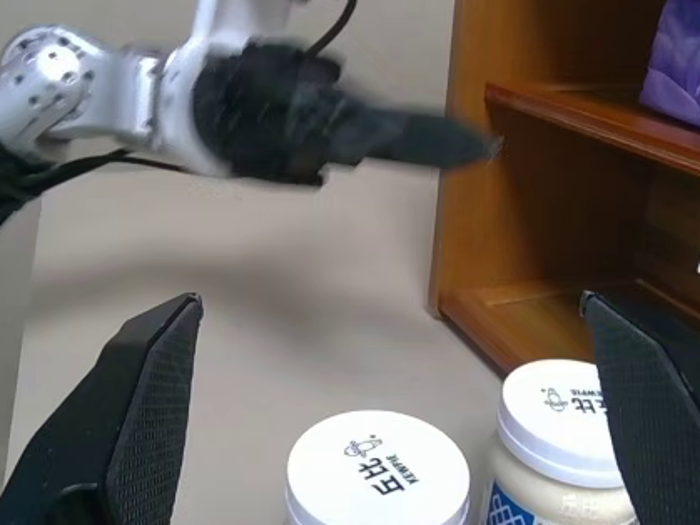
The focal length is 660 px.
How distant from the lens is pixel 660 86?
304 millimetres

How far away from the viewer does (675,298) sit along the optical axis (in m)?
0.431

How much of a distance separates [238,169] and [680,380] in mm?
251

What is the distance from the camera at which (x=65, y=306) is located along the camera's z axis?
459 mm

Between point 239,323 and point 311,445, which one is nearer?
point 311,445

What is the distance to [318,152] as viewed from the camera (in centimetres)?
26.7

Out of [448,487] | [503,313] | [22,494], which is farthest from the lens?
[503,313]

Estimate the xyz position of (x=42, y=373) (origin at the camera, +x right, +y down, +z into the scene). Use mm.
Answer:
(-186, 67, 393)

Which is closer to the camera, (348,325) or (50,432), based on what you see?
(50,432)

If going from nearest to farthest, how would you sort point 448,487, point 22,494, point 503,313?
point 22,494
point 448,487
point 503,313

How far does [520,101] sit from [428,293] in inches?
7.18

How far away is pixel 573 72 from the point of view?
0.386 m

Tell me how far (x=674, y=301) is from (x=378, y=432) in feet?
1.008

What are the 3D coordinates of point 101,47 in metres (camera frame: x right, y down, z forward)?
(-0.125, -0.108, 0.330)

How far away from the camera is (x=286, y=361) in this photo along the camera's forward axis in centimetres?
41.8

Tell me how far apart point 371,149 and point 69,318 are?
0.286 meters

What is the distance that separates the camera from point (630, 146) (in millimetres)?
293

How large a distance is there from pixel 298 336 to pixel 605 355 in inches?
13.79

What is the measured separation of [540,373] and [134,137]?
224 mm

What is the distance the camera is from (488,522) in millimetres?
230

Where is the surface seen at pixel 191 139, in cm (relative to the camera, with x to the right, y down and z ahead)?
(-7.4, -5.7, 30.7)

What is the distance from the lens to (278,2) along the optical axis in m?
0.305

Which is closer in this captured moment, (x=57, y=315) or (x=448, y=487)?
(x=448, y=487)
